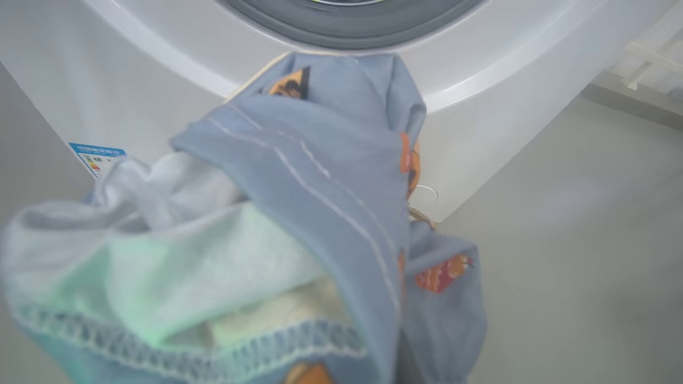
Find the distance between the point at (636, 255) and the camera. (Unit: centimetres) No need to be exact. I'd say 66 centimetres.
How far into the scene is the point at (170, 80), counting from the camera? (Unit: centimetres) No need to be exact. I'd estimate 24 centimetres.
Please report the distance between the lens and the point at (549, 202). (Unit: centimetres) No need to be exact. 68 centimetres or so.
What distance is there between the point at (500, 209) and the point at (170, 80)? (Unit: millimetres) approx 662 millimetres
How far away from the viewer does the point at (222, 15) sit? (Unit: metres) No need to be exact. That's 0.21 metres.
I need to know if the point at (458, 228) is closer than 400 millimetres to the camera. no
